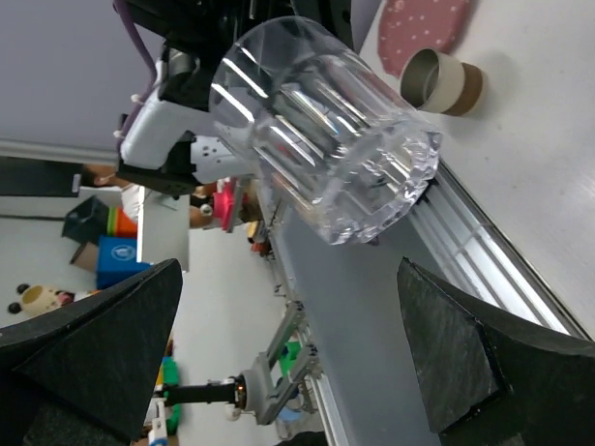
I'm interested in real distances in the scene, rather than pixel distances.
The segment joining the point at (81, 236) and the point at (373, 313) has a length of 282.2 centimeters.
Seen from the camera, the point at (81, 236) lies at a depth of 286.9 centimeters.
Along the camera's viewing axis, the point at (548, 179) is 39.8 centimeters out.
